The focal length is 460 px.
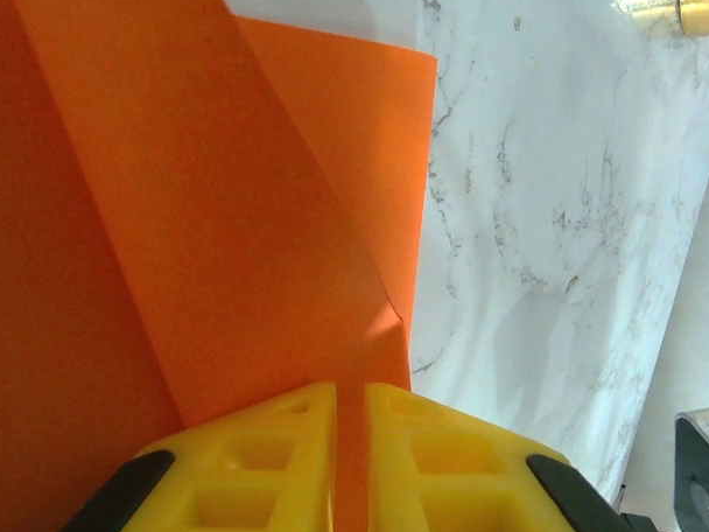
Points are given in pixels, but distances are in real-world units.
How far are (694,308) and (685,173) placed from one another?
0.845 feet

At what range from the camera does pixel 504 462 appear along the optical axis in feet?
0.202

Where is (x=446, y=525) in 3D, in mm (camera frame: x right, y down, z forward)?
(12, 34, 61)

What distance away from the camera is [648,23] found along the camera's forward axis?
0.670 ft

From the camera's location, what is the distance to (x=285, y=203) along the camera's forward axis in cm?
7.5

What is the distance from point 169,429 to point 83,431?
1.3 cm

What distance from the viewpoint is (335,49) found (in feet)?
0.244

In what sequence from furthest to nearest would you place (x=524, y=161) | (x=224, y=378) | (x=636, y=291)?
(x=636, y=291) → (x=524, y=161) → (x=224, y=378)

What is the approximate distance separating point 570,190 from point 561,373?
0.103 metres

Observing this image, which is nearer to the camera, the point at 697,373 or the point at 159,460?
the point at 159,460

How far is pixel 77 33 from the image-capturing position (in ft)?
0.160

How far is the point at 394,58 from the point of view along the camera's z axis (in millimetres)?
85

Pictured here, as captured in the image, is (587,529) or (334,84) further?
(334,84)

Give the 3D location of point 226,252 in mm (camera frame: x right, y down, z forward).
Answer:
(-19, -2, 69)

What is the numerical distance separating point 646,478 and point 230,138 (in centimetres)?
74.0

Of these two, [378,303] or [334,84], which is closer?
[334,84]

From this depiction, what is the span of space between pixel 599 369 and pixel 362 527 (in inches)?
10.01

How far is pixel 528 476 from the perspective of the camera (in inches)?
2.30

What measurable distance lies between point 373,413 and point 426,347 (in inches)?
1.93

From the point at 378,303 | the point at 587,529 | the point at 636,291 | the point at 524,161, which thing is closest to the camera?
the point at 587,529

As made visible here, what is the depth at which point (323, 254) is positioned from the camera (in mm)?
84

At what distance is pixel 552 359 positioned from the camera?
0.706 feet

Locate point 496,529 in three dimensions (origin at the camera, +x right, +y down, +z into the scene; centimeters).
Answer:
(1.8, 3.4, 5.9)
